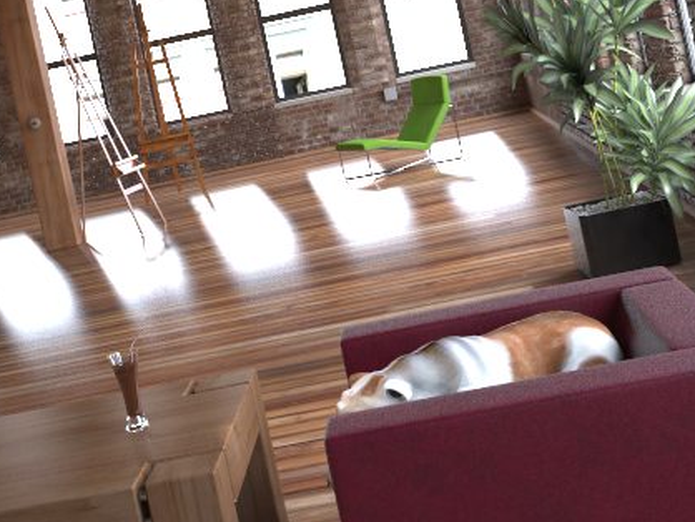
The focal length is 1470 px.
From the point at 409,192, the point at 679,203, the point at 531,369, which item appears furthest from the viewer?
the point at 409,192

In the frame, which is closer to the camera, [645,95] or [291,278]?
[645,95]

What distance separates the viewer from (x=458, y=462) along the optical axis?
2935 mm

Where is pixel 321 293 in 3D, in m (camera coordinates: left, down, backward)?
(0.14, 0.17, -8.09)

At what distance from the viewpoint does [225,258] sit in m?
10.2

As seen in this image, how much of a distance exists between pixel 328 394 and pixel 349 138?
1196 centimetres

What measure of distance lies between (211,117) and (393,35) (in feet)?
7.85

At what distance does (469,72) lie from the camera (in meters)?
17.5

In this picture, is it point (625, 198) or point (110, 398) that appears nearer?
point (110, 398)

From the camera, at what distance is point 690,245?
7.31m

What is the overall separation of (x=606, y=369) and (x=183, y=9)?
15.2 meters

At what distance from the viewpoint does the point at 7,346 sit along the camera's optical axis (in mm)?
8484

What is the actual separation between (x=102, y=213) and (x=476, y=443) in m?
13.1

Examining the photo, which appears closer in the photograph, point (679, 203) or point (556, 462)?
point (556, 462)

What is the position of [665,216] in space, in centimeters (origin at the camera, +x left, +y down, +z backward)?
(-145, -21, -687)

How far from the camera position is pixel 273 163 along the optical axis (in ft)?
57.4

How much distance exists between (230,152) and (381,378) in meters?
14.5

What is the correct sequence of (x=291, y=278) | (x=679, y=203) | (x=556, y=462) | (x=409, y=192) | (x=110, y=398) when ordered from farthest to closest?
(x=409, y=192) > (x=291, y=278) > (x=679, y=203) > (x=110, y=398) > (x=556, y=462)

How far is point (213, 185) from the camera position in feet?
53.4

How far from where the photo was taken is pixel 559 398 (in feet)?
9.55

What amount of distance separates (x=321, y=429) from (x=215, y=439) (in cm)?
209

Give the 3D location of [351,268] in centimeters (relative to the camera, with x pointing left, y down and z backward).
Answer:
(-2, 4, -871)

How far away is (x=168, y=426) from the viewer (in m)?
3.49
